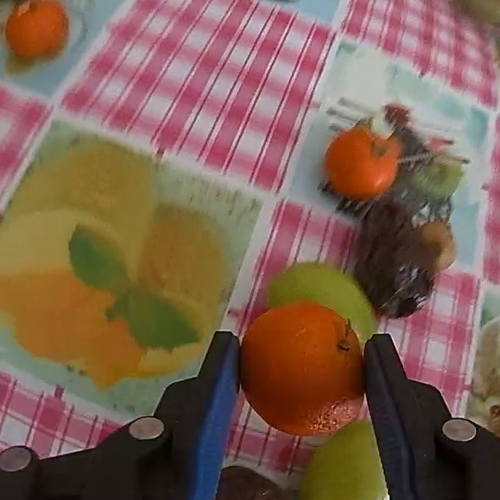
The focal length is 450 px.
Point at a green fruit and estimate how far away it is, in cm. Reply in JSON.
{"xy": [319, 284], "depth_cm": 17.6}
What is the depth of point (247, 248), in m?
0.207
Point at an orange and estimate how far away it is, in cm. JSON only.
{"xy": [298, 352], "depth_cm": 10.9}
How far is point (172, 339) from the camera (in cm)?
18.2
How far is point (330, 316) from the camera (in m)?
0.118
